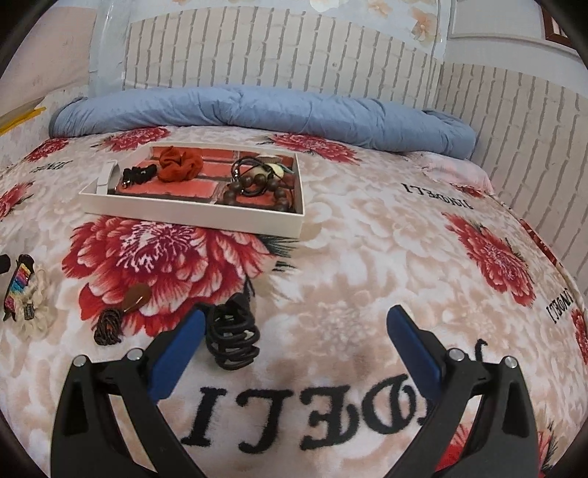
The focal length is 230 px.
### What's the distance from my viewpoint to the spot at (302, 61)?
Somewhere near 88.1cm.

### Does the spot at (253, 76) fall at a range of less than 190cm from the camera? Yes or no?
yes

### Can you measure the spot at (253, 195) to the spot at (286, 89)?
Roughly 71.7cm in a straight line.

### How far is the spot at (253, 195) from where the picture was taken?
Around 32.9cm.

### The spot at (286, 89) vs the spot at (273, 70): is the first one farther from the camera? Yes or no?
no

